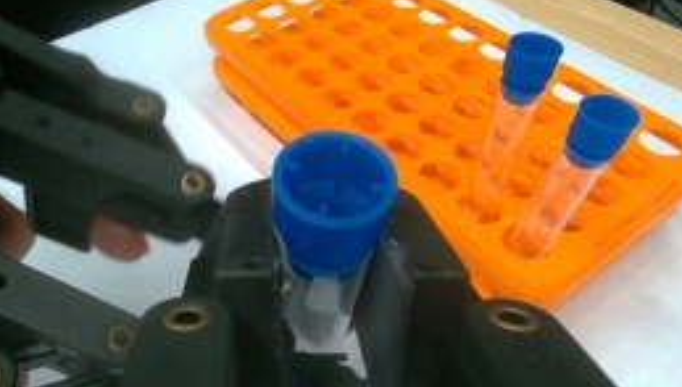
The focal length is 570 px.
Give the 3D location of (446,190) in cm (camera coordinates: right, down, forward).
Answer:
(4.4, -0.1, 25.4)

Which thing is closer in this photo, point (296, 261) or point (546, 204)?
point (296, 261)

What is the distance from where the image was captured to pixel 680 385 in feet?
0.807

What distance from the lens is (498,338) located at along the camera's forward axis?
71mm

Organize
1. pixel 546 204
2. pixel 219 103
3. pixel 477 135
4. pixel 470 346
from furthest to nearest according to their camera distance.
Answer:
pixel 219 103
pixel 477 135
pixel 546 204
pixel 470 346

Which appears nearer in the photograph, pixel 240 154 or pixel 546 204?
pixel 546 204

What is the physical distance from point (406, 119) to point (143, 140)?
0.549 ft

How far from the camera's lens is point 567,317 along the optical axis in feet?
0.865

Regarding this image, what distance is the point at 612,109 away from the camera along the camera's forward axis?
0.177 m

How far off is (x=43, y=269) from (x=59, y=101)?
175 millimetres

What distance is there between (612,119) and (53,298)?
0.155 meters

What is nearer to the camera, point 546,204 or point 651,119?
point 546,204

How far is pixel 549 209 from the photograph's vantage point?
0.208 m

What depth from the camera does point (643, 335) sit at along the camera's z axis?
0.260 meters

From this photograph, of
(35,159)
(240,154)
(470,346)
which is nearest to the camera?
(470,346)

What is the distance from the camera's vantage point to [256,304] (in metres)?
0.077

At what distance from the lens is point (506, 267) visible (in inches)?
8.79

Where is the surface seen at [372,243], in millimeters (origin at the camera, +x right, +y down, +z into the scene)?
(4, 7, 87)

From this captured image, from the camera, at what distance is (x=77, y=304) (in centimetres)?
9.6

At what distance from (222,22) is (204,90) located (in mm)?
51

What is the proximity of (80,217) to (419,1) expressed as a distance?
269 mm

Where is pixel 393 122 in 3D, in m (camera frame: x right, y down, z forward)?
(0.024, -0.033, 0.275)
